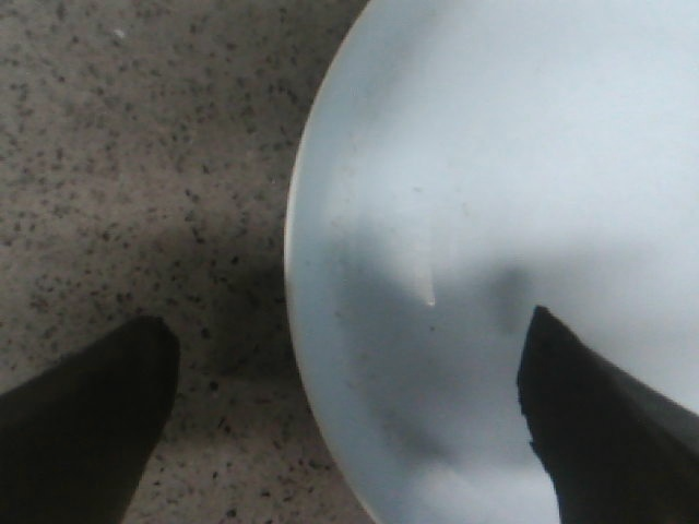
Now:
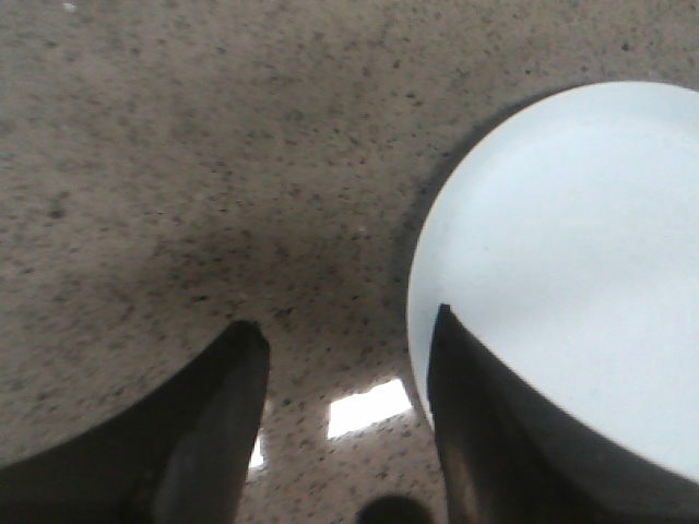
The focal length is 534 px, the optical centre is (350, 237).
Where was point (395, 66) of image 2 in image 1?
out of view
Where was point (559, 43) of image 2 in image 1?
out of view
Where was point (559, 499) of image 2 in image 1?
on the gripper
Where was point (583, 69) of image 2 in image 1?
out of view
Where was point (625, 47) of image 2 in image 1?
out of view
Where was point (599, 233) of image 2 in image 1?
out of view
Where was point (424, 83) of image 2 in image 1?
out of view
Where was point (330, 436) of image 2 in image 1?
out of view
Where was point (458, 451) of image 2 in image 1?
on the gripper
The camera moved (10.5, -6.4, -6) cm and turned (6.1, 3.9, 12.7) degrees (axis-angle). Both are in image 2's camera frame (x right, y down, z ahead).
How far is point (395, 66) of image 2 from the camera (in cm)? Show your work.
Same point in image 1: out of view, so can't triangulate
Depth by eye ≈ 21.9 cm
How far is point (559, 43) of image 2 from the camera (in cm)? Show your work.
Same point in image 1: out of view, so can't triangulate
Depth by eye ≈ 22.3 cm
